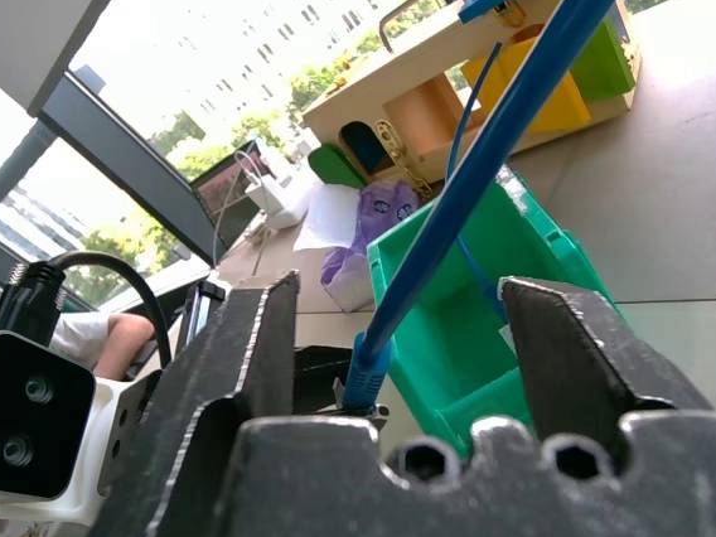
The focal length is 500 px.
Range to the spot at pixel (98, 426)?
17.7 cm, roughly.

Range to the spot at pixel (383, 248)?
39.4 cm, roughly.

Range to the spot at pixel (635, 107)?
44.9 cm, roughly.

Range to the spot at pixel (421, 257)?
8.5 cm, roughly.

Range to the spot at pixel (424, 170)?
53.2 cm, roughly.

